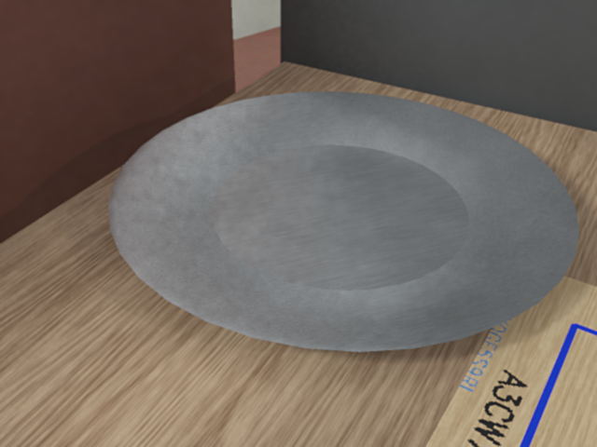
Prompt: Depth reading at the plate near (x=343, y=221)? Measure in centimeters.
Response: 36.9cm

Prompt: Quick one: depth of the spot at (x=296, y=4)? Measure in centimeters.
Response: 55.4cm

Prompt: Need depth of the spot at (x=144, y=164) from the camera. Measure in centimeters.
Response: 39.2cm

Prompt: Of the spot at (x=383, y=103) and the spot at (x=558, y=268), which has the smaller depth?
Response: the spot at (x=558, y=268)

